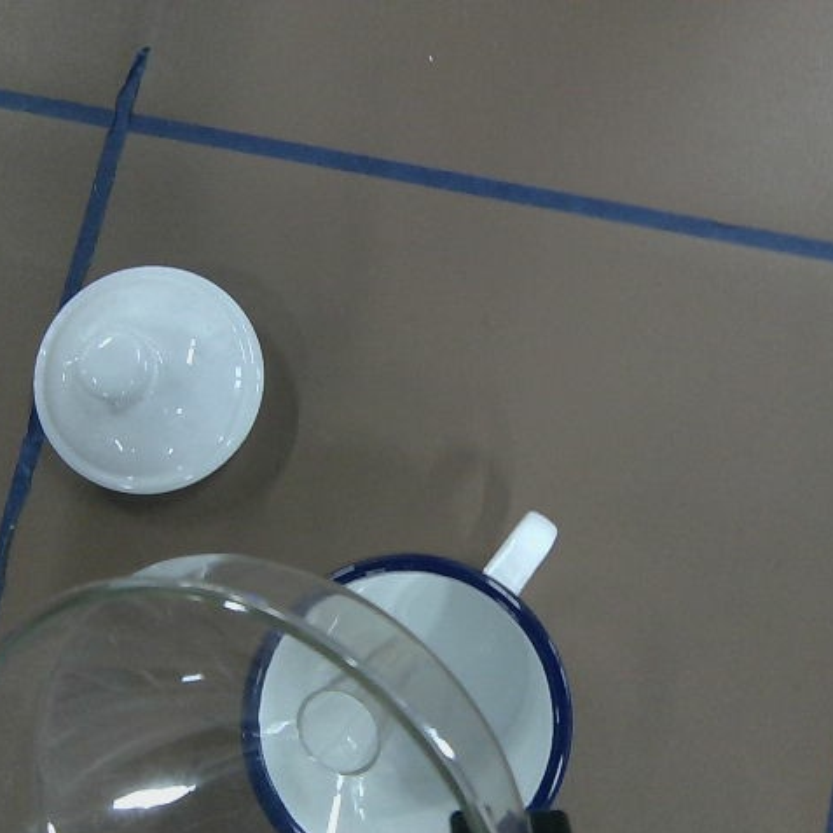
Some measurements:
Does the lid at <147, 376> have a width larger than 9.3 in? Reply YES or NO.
NO.

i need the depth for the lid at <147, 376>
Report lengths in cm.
Approximately 37.3 cm.

